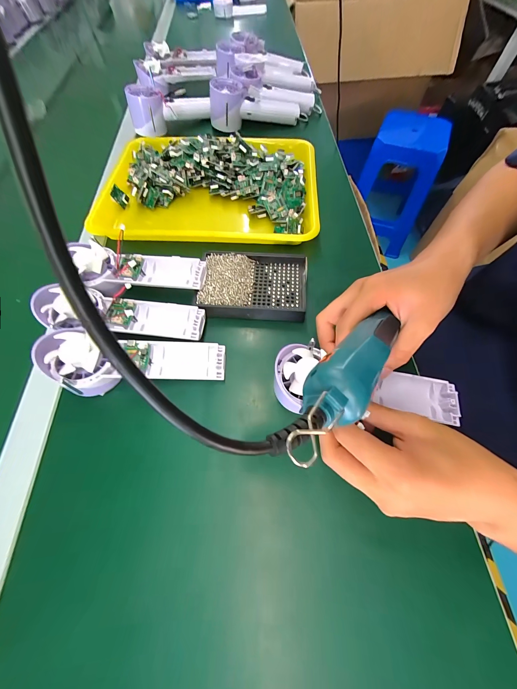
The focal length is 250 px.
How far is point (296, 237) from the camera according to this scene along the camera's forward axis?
33.7cm

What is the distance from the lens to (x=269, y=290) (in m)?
0.313

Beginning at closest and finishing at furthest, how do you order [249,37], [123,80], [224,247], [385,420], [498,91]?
[385,420] → [224,247] → [249,37] → [498,91] → [123,80]

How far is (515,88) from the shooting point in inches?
35.54

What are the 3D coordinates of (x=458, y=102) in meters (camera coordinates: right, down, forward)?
(0.812, -0.985, 1.000)

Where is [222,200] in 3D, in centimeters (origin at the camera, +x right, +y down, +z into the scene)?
(-5.9, -23.5, 40.2)

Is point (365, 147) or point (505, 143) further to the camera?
point (365, 147)

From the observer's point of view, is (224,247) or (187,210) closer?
(224,247)

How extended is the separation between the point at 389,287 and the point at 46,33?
1.265m

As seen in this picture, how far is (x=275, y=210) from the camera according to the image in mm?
365

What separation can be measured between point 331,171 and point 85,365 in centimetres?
49.1

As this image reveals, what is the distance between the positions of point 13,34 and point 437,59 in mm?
1462

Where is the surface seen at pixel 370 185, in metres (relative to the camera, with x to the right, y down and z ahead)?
(0.493, -0.700, 1.081)

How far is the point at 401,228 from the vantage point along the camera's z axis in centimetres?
116.5

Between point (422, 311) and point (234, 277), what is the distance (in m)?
0.206

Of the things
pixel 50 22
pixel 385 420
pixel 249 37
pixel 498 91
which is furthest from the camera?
pixel 498 91

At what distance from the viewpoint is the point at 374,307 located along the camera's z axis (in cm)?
21.5

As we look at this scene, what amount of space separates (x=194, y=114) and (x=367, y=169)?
0.837 m

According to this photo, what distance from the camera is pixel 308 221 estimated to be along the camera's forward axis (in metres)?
0.370

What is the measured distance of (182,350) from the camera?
0.903 ft

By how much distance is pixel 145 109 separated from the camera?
0.445 metres

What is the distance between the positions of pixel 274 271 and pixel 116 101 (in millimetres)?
1120
